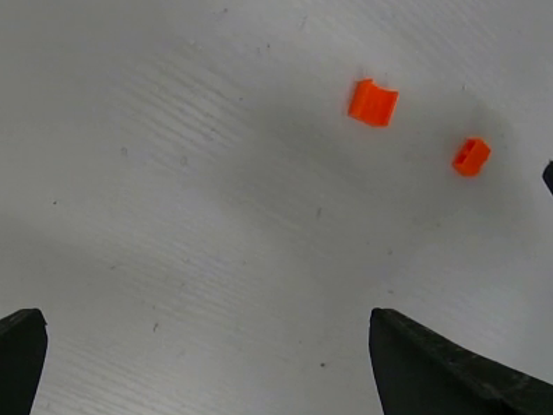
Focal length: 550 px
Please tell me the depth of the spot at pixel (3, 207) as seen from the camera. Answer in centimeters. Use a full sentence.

The range from the camera to the spot at pixel (3, 207) is 19.6 cm.

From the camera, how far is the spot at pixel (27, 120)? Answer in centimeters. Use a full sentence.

The camera sees the spot at pixel (27, 120) at a depth of 19.7 cm.

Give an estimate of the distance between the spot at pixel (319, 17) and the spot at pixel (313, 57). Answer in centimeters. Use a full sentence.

The spot at pixel (313, 57) lies at a distance from the spot at pixel (319, 17) of about 1.6 cm.

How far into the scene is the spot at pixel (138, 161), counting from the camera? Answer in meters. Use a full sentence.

The camera sees the spot at pixel (138, 161) at a depth of 0.215 m.

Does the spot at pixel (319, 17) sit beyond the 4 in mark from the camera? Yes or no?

yes

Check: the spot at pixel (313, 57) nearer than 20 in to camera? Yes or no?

yes

